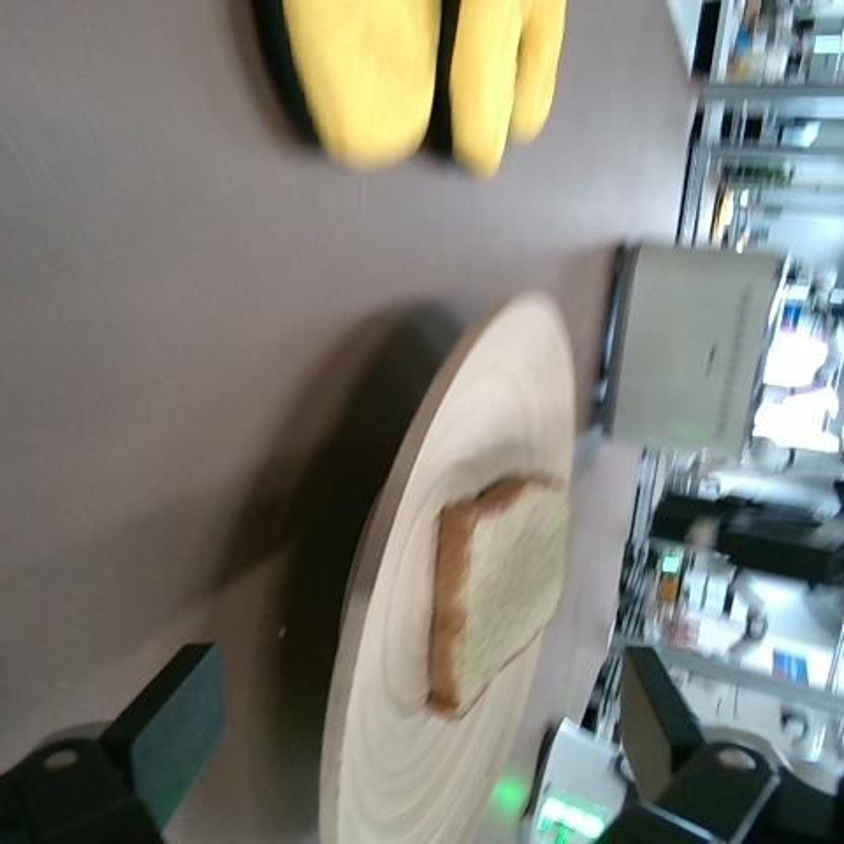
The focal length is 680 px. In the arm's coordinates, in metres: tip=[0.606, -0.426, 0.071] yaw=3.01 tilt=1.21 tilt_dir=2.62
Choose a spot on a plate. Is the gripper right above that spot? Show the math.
Plate: at (407, 704)
Spot straight below the gripper: (174, 612)
Offset right in the image: about 0.107 m
Offset up in the image: about -0.141 m
Image right, in the arm's axes = (cos(yaw), sin(yaw)) = (cos(3.01), sin(3.01)) = (-0.991, 0.131)
Image up, in the arm's axes = (-sin(yaw), cos(yaw)) = (-0.131, -0.991)
Move = offset right * image right + offset up * image up = 0.107 * (-0.991, 0.131) + (-0.141) * (-0.131, -0.991) = (-0.088, 0.154) m
Target = tip + move = (0.606, -0.426) + (-0.088, 0.154) = (0.518, -0.272) m
Length of the move = sqrt((-0.088)^2 + 0.154^2) = 0.177 m
Lined up (within 0.02 m)? 0.177 >= 0.02, so no
